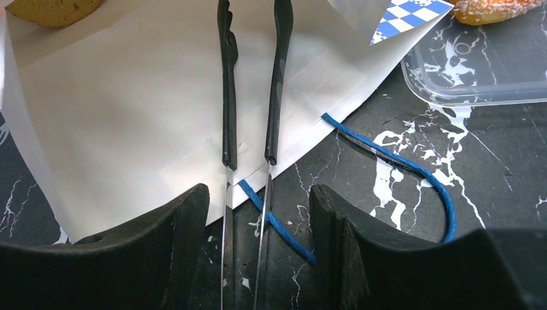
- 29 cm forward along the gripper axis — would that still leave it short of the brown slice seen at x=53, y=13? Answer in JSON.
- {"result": false}
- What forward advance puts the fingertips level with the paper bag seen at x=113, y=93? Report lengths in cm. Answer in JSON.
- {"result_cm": 10.0}
